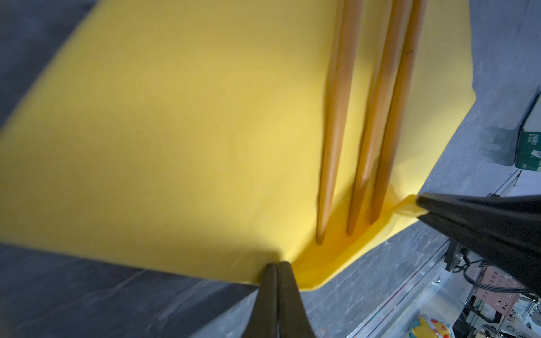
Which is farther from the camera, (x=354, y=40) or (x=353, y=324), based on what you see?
(x=353, y=324)

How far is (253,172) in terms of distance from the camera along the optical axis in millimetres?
74

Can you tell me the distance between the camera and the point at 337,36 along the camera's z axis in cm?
7.5

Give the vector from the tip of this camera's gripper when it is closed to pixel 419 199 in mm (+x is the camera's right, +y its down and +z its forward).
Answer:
(75, -35, 4)

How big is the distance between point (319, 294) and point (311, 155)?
0.322 ft

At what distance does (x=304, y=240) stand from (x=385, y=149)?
70 millimetres

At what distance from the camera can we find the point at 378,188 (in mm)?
122

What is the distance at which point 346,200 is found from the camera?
113mm

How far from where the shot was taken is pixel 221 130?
0.063 m

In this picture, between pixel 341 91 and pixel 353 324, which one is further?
pixel 353 324

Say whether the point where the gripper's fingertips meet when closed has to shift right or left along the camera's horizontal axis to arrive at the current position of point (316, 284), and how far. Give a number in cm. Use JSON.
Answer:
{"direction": "right", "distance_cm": 2.3}

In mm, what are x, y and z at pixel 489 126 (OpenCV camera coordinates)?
(258, -45, 228)

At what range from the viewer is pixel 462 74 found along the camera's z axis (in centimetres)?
14.6

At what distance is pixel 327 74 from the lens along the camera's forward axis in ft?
0.257

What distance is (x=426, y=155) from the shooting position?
0.153 meters

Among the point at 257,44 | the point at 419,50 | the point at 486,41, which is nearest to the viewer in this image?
the point at 257,44

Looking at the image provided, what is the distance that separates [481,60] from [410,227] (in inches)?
5.81

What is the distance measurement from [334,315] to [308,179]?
12.7 cm

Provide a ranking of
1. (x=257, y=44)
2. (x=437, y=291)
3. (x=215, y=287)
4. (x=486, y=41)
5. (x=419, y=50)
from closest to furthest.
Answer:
1. (x=257, y=44)
2. (x=215, y=287)
3. (x=419, y=50)
4. (x=486, y=41)
5. (x=437, y=291)

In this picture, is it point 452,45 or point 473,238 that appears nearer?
point 473,238

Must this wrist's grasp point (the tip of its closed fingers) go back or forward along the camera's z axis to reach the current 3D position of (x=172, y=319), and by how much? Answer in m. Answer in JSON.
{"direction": "back", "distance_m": 0.018}

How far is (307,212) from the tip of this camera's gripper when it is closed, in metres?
0.034

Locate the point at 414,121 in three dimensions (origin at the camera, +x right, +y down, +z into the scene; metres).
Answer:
(0.094, -0.028, 0.127)

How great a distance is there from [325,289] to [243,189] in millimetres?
105

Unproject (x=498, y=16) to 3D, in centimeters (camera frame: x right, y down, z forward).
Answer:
(18.2, -11.3, 15.4)

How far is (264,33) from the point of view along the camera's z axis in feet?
0.201

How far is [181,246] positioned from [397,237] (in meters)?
0.183
